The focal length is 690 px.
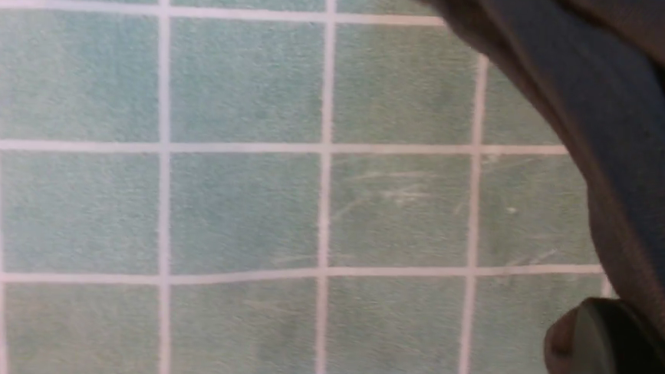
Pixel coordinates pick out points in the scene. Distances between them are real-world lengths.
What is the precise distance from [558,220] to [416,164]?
0.050 metres

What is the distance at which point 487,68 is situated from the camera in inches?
8.29

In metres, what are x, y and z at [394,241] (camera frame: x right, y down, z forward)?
(0.020, 0.017, 0.218)

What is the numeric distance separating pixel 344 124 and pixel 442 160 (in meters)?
0.033

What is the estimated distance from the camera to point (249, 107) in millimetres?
208

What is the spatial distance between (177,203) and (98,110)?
35 mm

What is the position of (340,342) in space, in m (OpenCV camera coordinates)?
(0.003, 0.049, 0.222)

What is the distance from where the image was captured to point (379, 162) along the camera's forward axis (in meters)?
0.214

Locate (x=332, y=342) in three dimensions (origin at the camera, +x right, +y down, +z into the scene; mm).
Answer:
(0, 50, 222)

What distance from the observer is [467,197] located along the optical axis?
8.55 inches

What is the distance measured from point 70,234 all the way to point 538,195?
0.472 ft

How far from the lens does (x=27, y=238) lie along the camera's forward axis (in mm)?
210

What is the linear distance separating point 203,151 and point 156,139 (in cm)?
1.4

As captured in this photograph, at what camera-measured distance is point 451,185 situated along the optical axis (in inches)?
8.52

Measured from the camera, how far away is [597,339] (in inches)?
3.99

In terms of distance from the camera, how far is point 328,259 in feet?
0.713

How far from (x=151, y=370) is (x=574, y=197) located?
0.143m

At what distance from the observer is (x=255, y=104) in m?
0.209
